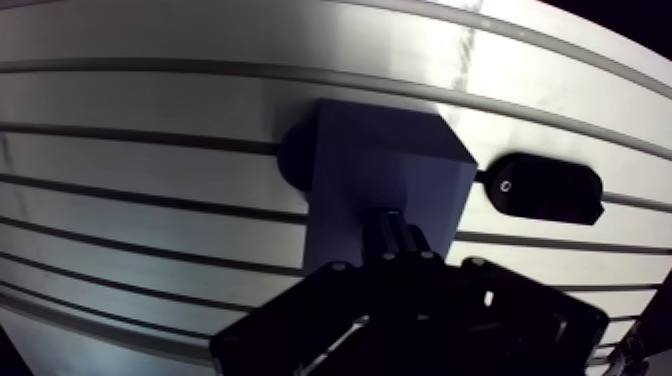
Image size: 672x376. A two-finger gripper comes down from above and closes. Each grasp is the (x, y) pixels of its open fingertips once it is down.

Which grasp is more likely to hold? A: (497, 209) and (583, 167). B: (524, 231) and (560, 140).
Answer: B

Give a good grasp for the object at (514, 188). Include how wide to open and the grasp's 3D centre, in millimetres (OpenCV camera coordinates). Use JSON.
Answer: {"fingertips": [[539, 222], [562, 152]], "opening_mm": 57, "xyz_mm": [162, -2, 237]}

